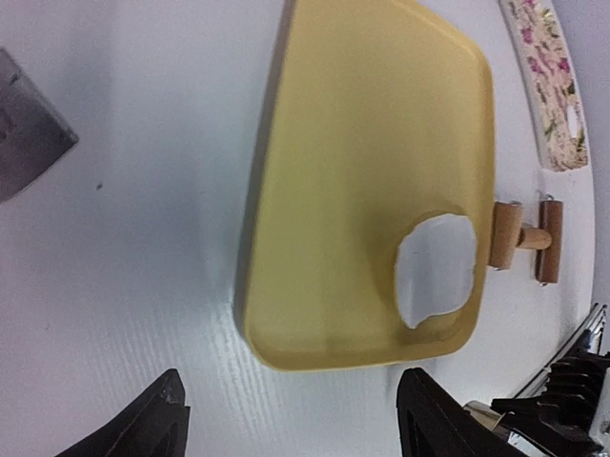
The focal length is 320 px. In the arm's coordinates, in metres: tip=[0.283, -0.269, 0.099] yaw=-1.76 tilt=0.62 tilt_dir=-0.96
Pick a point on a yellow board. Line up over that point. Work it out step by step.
Yellow board: at (362, 171)
Spot straight below the gripper: (221, 307)
Gap right in the picture: about 0.099 m
Gap up in the picture: about 0.085 m
Picture right, in the arm's axes = (cos(yaw), sin(yaw)) = (cos(-1.76), sin(-1.76)) = (-0.188, -0.982)
Picture up, in the arm's axes = (-sin(yaw), cos(yaw)) = (0.982, -0.188)
Move = gap right * picture right + gap up * picture up = 0.099 * (-0.188, -0.982) + 0.085 * (0.982, -0.188) = (0.065, -0.113) m
Goal = tip + move = (0.283, -0.269) + (0.065, -0.113) = (0.348, -0.382) m
Length of the move = sqrt(0.065^2 + (-0.113)^2) = 0.130 m
Lined up before the move (within 0.02 m)? 0.130 >= 0.02, so no
